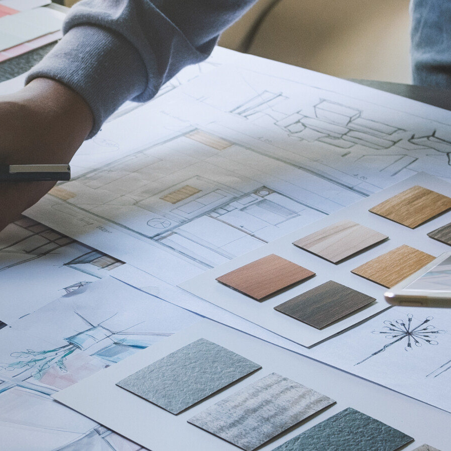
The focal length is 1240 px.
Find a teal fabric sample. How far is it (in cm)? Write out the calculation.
Location: (188, 375)
Edge pixels: (124, 389), (251, 360)
Apparent size = √((251 − 124)² + (389 − 360)²) = 130 px
Real size ≈ 6.6 cm
Depth = focal length × real size / apparent size = 1240 × 6.6 / 130 = 63.0 cm
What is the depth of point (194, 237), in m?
0.753
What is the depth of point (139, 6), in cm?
91.2
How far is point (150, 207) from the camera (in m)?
0.789
